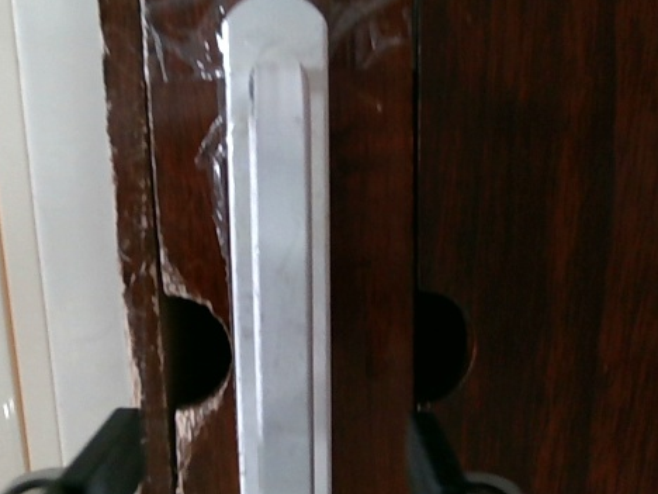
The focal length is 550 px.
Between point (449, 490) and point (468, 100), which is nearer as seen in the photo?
point (449, 490)

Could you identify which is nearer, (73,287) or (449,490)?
(449,490)

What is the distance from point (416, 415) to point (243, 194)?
7.8 centimetres

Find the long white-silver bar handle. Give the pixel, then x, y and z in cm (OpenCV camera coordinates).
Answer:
(276,273), at (-1.5, 0.8, 15.8)

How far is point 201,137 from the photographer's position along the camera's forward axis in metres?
0.162

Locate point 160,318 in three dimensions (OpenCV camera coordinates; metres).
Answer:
(-0.055, 0.023, 0.176)

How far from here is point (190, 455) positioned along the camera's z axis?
0.605 feet

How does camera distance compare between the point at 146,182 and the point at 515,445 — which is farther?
the point at 515,445

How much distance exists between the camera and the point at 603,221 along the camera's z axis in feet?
0.608

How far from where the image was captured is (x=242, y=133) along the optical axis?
0.156 m

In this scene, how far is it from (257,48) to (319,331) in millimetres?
85

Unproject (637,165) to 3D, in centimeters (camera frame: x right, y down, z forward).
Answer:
(10.2, -2.7, 18.3)

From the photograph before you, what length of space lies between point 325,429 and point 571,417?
0.296ft

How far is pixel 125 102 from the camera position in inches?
6.32

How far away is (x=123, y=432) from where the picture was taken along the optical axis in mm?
136

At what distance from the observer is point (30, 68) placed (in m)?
0.165

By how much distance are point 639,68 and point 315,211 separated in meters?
0.116

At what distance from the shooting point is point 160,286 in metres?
0.175
